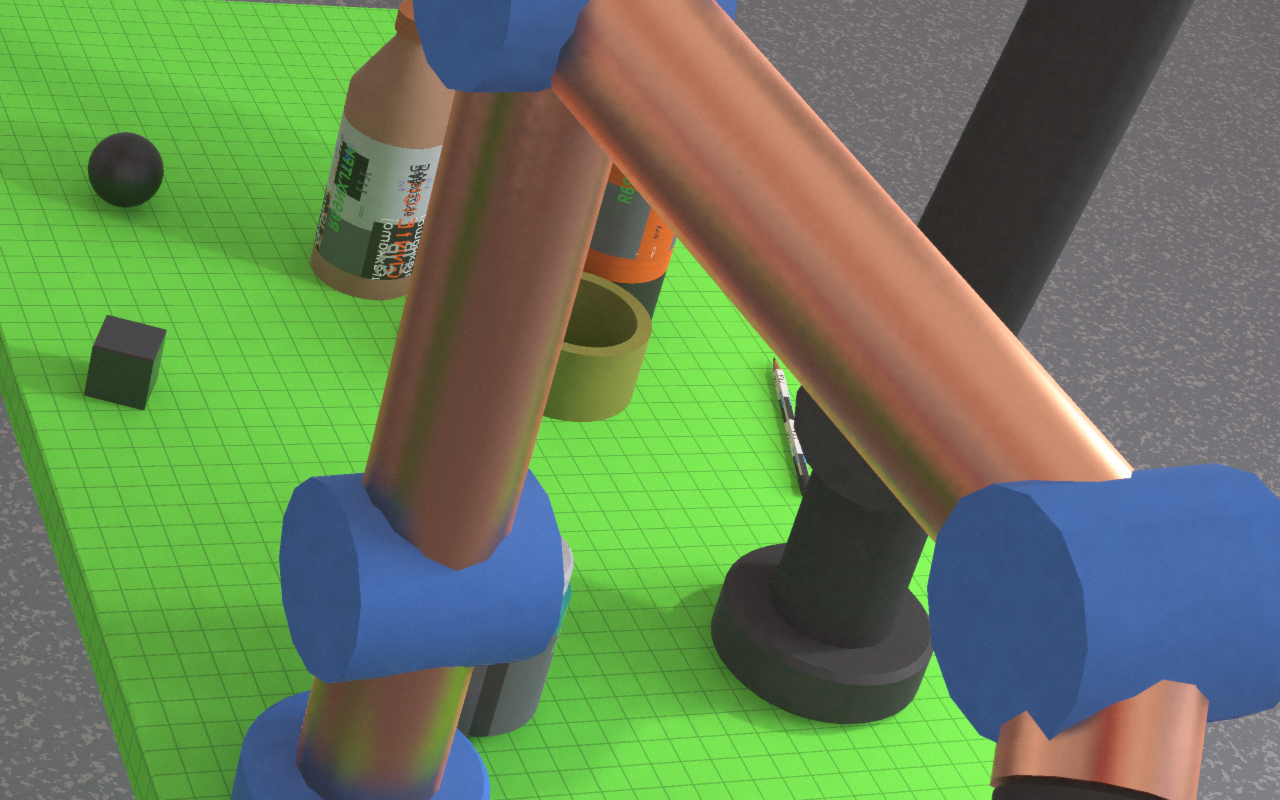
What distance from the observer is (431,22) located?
1.147 metres

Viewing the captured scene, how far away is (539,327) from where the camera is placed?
3.945ft

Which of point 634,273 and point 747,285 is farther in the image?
point 634,273

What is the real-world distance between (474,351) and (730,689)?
1.320ft

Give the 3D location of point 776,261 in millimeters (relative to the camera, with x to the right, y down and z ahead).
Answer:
(50, -50, 1052)

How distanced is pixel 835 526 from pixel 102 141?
55.4 centimetres

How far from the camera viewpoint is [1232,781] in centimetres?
263.3

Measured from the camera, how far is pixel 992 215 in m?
1.389

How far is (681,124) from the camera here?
1.076 metres

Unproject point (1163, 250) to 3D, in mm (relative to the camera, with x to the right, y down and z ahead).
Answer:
(628, -179, 3466)

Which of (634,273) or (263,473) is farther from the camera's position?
(634,273)

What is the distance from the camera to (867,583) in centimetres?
151.6

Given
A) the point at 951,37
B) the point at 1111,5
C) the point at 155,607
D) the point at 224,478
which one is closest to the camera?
the point at 1111,5

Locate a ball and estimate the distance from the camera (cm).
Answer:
(125,169), 175.5 cm

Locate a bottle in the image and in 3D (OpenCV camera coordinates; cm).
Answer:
[382,170], at (-15.3, -13.7, 171.9)

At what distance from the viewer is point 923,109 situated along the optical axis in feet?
11.868

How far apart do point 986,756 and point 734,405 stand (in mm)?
319

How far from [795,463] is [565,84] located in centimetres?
64.8

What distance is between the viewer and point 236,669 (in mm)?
1456
